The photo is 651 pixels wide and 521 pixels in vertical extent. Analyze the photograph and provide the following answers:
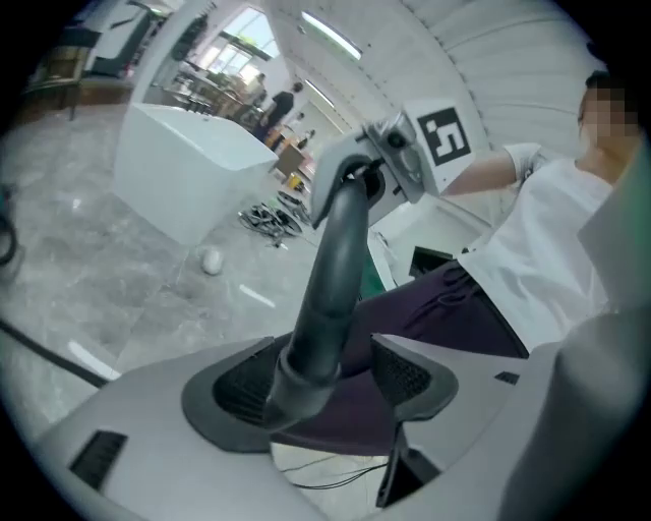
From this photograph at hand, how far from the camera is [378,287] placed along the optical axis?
1.802 m

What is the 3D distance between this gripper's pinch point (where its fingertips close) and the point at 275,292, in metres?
1.123

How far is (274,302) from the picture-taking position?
1080 mm

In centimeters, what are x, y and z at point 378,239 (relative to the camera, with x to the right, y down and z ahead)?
(124.3, -52.6, 336.3)

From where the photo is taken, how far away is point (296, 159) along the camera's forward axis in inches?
107.86

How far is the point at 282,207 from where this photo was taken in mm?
2247

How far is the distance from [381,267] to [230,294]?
6.341 feet

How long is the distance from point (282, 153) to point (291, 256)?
7.819 feet

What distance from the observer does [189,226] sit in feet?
2.269

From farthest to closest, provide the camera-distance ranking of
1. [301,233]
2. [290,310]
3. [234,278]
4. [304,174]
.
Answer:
[304,174]
[301,233]
[290,310]
[234,278]

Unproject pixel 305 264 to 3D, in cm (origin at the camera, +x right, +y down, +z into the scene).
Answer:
(-21.1, 1.6, 173.9)

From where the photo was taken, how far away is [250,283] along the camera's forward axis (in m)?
1.024

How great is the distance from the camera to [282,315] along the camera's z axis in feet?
3.472

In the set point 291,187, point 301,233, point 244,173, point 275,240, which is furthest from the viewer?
point 291,187

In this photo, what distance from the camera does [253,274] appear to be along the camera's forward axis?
1095 millimetres

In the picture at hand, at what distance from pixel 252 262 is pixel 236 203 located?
24.44 inches

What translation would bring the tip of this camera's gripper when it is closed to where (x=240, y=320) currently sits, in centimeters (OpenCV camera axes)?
(-49.8, 28.3, 69.8)

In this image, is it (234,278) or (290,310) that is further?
(290,310)

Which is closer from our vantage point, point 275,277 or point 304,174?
point 275,277

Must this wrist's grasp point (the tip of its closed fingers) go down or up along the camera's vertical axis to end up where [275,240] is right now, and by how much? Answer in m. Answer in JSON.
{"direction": "up", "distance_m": 0.286}

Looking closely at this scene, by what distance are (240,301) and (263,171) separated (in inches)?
53.16

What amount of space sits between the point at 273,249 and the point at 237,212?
0.527 metres

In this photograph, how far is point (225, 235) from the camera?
3.554ft

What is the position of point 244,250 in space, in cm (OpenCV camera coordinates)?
(-64.1, -9.6, 115.7)

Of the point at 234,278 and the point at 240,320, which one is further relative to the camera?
the point at 234,278

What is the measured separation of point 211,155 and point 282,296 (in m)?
1.024
